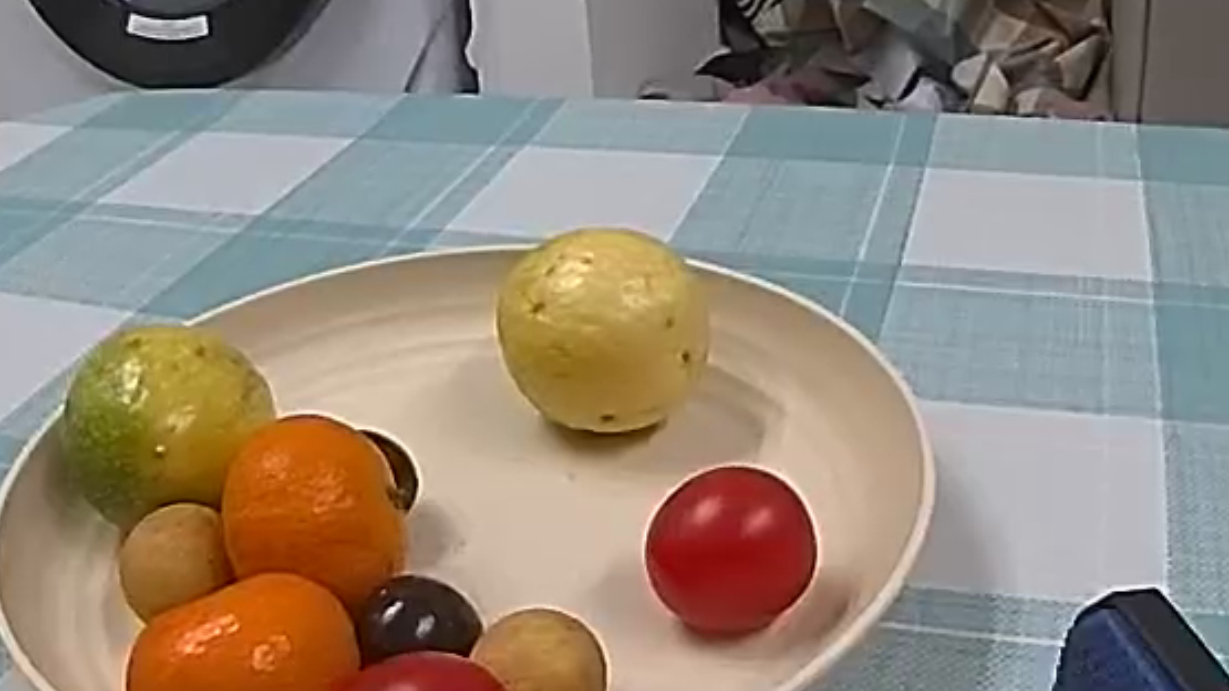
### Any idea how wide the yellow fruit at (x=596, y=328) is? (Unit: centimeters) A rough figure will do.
5 centimeters, roughly.

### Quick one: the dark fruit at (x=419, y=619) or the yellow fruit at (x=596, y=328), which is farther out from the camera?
My answer is the yellow fruit.

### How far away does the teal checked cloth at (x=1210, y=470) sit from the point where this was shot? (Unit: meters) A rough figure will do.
It's roughly 0.28 meters from the lens.

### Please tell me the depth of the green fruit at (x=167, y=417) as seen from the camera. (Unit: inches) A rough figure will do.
11 inches.

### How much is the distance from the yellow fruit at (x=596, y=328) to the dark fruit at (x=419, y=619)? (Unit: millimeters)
Close to 87 millimeters.

